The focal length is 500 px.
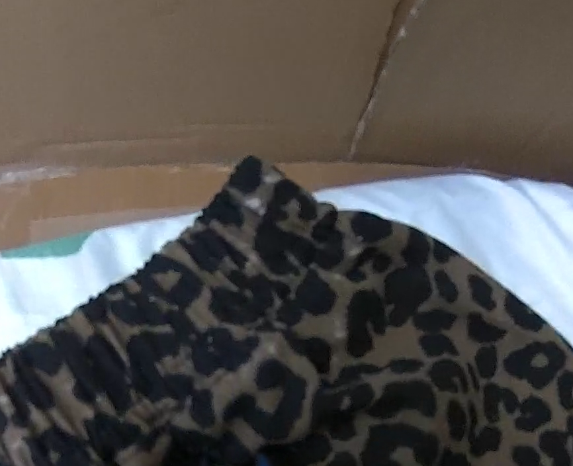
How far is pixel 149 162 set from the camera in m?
0.23

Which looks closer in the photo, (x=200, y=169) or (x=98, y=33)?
(x=98, y=33)

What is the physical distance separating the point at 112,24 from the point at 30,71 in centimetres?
4.0

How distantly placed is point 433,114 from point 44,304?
0.646 feet

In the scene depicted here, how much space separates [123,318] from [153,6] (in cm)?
12.0

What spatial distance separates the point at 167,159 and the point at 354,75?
96 millimetres

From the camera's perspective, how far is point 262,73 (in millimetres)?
204

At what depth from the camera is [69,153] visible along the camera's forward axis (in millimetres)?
212

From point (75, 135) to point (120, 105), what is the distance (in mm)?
27

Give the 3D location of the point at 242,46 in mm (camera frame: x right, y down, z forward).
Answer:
(-16, -79, 192)

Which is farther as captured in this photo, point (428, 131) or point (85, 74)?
point (428, 131)

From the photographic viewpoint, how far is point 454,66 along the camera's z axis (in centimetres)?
20.9

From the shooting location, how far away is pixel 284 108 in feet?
0.73

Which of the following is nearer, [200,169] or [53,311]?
[53,311]

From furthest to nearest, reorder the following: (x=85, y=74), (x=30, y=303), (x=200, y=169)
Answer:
(x=200, y=169) → (x=85, y=74) → (x=30, y=303)

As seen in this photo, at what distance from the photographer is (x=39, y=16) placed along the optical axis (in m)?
0.16

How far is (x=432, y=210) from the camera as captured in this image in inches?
8.29

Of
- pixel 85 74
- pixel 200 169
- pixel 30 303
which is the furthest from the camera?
pixel 200 169

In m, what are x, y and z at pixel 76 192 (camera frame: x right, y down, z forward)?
(-0.095, -0.022, 0.207)

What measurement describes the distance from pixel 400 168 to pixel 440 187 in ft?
0.13

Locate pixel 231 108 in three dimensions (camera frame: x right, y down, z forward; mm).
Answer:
(-23, -58, 215)

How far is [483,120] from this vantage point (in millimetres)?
239

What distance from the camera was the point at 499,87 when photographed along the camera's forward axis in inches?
8.69
